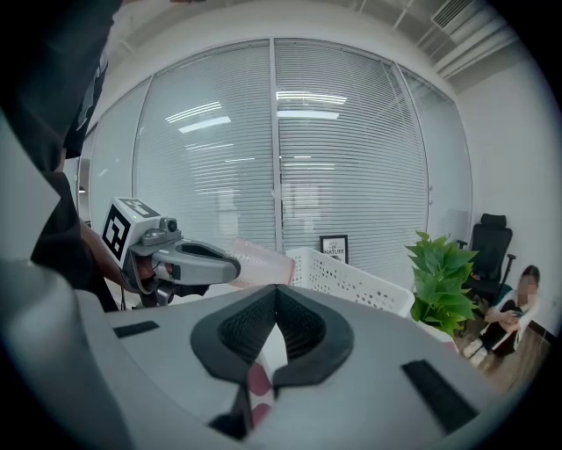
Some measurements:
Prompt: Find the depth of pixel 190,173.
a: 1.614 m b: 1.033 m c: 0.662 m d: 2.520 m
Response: c

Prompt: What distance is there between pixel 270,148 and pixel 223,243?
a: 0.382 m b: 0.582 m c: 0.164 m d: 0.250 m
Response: b

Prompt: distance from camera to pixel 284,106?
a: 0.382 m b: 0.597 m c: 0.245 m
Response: b

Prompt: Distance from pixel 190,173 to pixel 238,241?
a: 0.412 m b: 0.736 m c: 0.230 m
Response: b

